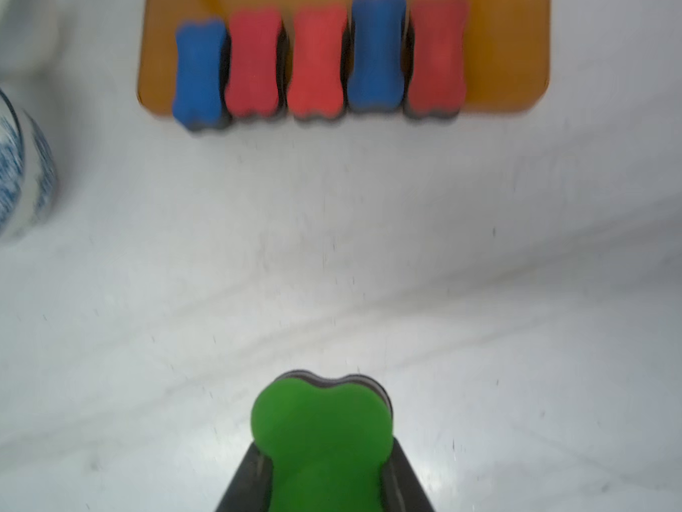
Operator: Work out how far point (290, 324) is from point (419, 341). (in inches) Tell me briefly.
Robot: Around 3.6 inches.
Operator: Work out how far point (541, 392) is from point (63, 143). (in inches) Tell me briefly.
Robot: Around 16.0 inches.
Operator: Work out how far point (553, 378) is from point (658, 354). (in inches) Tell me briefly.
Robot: Around 2.5 inches.
